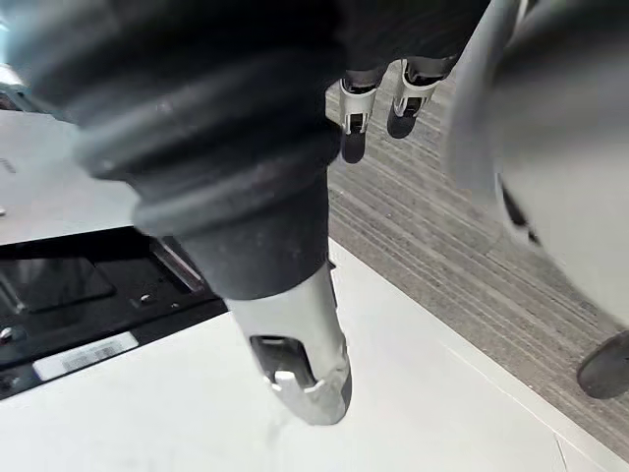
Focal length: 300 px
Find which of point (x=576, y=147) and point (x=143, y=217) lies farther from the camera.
point (x=576, y=147)
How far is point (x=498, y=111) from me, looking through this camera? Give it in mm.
104
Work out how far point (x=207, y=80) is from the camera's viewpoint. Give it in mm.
44
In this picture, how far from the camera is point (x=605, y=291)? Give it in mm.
110
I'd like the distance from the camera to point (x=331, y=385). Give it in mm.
80
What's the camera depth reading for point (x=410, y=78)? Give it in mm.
133
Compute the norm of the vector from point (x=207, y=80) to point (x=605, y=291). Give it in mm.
149
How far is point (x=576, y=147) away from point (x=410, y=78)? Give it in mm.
74
